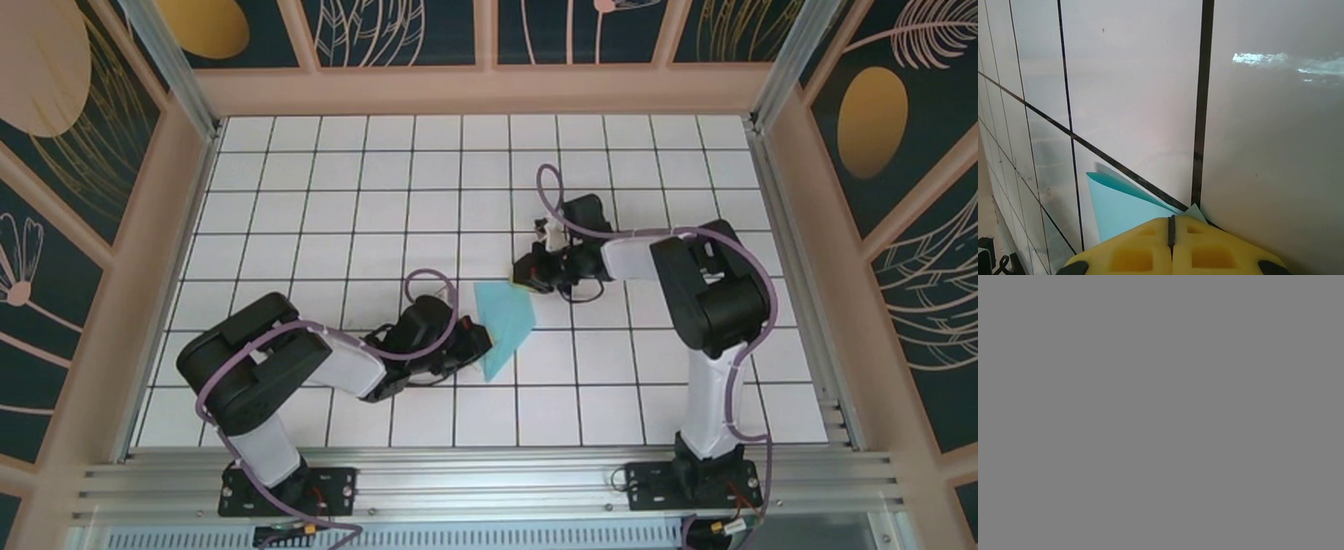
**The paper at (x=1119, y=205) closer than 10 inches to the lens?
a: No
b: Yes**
b

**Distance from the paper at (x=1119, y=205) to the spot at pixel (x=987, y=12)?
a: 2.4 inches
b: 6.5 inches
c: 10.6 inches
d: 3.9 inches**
c

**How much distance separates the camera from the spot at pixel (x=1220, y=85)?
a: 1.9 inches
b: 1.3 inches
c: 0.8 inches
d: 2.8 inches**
d

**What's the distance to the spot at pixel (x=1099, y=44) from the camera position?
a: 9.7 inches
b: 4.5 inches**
b

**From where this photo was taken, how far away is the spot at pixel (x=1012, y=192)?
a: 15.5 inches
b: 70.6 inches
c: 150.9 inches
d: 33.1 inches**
a

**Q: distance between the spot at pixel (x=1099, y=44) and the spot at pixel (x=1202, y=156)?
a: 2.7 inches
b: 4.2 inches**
a

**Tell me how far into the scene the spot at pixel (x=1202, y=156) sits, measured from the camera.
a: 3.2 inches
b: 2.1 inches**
a

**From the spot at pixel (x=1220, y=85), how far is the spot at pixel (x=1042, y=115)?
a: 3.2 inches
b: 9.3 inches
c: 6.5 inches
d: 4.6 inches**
c

